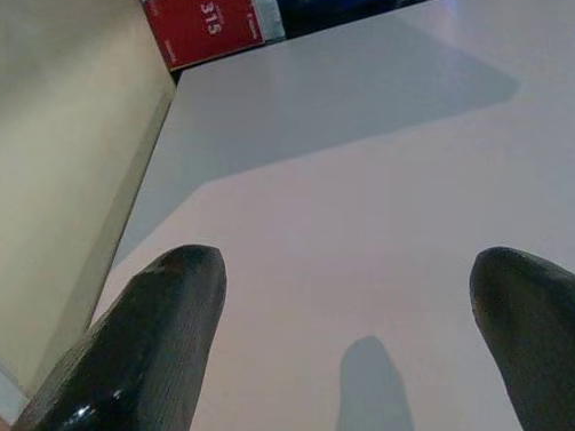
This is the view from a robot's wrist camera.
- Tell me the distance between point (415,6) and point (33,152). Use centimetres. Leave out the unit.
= 53.5
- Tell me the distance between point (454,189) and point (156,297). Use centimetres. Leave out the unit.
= 21.4
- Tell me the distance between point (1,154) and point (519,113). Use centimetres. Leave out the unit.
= 32.7
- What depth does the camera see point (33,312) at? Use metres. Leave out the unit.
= 0.271
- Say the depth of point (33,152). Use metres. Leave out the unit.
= 0.320
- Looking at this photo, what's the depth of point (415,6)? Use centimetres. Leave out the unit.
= 64.3
